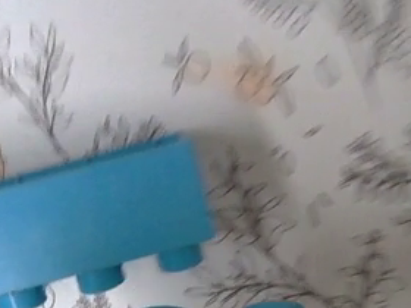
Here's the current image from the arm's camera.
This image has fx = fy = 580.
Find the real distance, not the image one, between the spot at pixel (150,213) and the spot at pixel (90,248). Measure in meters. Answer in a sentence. A straight line from the spot at pixel (150,213) to the spot at pixel (90,248) would be 0.013m long.
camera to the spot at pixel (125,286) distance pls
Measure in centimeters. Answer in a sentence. The spot at pixel (125,286) lies at roughly 13.6cm from the camera.
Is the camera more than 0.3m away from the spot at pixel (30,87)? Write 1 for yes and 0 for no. 0
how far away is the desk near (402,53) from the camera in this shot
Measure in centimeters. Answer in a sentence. The desk near (402,53) has a depth from the camera of 13.5cm.
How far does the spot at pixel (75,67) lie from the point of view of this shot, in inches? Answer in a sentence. The camera is separated from the spot at pixel (75,67) by 5.1in.
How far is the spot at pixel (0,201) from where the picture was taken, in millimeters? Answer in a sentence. The spot at pixel (0,201) is at a depth of 103mm.
